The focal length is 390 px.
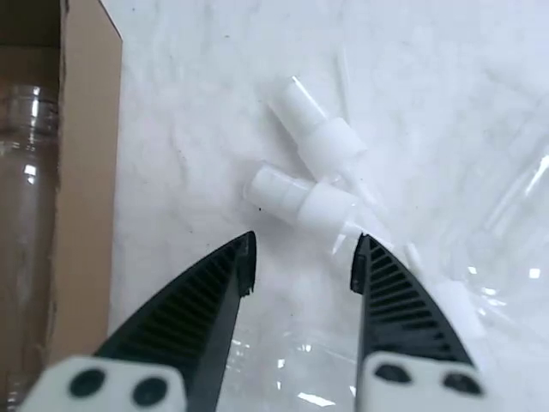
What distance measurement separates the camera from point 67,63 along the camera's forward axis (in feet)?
0.369

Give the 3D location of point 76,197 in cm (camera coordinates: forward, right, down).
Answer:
(12.3, -6.5, -0.3)

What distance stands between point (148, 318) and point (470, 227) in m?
0.142

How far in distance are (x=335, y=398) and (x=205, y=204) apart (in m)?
0.097

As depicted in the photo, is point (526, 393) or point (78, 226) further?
point (526, 393)

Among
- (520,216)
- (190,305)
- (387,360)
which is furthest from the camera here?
(520,216)

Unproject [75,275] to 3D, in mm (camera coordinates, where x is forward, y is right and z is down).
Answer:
(123, -65, 22)

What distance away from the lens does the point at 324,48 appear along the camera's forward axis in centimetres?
18.4

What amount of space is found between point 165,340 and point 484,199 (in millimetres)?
151

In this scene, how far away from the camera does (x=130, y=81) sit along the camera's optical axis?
0.572 ft

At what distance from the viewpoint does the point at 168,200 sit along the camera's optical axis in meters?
0.167

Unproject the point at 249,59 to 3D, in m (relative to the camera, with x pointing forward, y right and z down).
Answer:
(0.181, -0.016, -0.068)

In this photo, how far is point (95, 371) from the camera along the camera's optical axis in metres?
0.075

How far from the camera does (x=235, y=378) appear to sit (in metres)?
0.158

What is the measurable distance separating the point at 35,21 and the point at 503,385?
242mm

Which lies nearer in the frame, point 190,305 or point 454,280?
point 190,305

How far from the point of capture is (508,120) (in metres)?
0.184

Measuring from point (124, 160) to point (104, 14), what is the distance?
57 mm

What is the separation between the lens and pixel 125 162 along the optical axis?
0.168 m

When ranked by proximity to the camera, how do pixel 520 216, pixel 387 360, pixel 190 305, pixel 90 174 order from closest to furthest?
pixel 387 360 → pixel 190 305 → pixel 90 174 → pixel 520 216

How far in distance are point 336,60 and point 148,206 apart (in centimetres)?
11.0

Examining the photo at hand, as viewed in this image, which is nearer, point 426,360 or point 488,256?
point 426,360

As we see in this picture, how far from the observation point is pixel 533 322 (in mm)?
169
